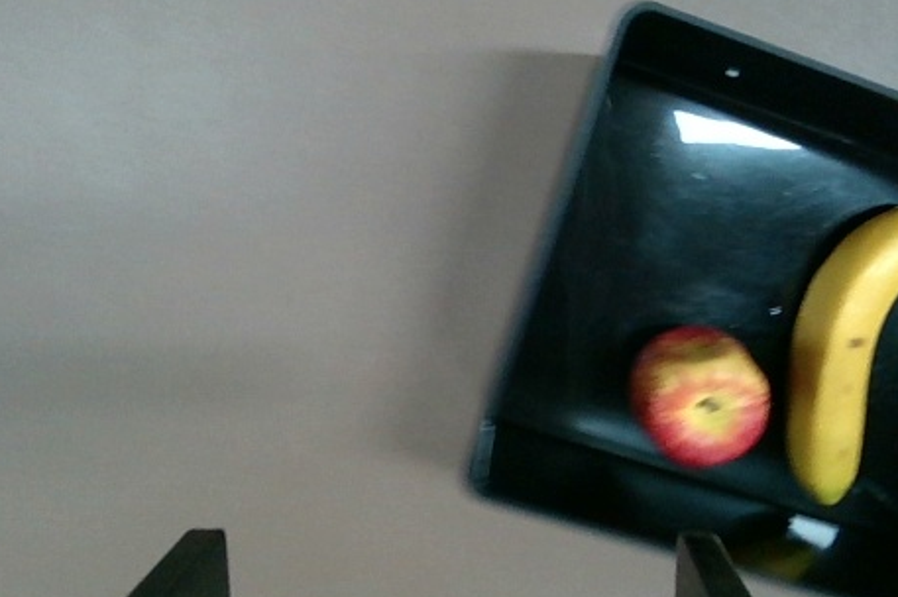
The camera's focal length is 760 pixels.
If a printer prints this photo starting from its top edge, which of the banana or the apple gets printed first?
Answer:
the banana
Sweeping a ruler's edge bottom-to-top across the picture, which object does it meet first, the banana or the apple?
Answer:
the apple
If a divider is placed between the apple and the banana, on which side of it in the image does the apple end up, right or left?
Answer:
left
If someone blew on the banana from the side facing the middle of the photo, which way would it drift in the image, left or right?
Answer:
right
In standard image coordinates, is the x value of the apple greater than half the image width?
Answer:
yes
